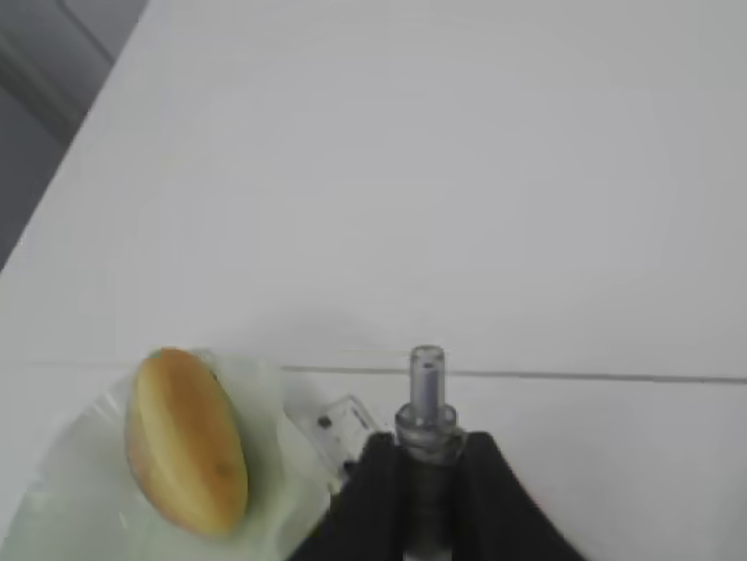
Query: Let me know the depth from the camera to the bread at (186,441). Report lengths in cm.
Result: 40.6 cm
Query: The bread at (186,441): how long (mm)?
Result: 116 mm
